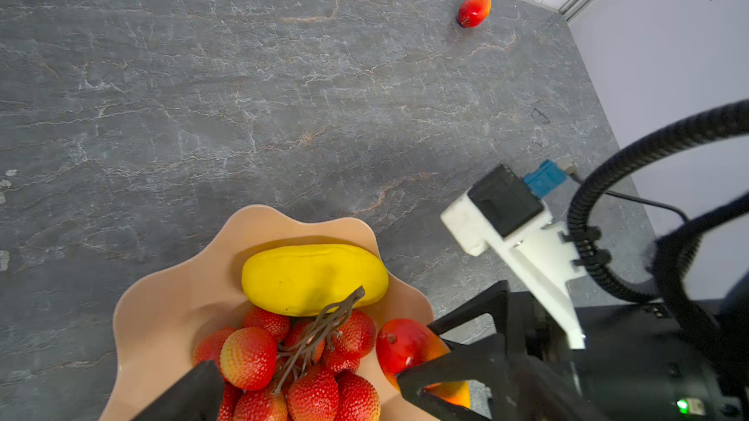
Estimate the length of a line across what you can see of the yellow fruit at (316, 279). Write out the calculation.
True size ≈ 12.0 cm
Edges: (242, 284), (387, 275)
Size in pixels = √((387 - 242)² + (284 - 275)²) = 145 px
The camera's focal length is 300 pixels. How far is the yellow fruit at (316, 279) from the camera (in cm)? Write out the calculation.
Depth = focal length · true size / size in pixels = 300 · 12.0 / 145 = 24.8 cm
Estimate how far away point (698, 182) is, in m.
0.542
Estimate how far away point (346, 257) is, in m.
0.245
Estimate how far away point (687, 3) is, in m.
0.570
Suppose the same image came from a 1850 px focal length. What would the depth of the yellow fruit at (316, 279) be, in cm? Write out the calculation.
Depth = focal length · true size / size in pixels = 1850 · 12.0 / 145 = 153.1 cm
